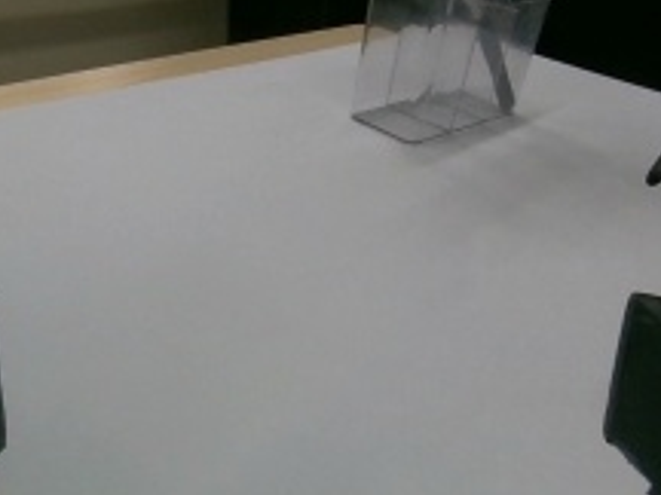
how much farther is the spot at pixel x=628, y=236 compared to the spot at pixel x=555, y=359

4.0 inches

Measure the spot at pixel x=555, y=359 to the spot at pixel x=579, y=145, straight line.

10.0 inches

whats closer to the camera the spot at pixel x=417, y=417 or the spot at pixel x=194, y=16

the spot at pixel x=417, y=417

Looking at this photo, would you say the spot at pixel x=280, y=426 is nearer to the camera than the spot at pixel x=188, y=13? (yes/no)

yes

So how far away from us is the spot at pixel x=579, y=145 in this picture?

19.5 inches

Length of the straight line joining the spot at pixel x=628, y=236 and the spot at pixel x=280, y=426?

9.8 inches

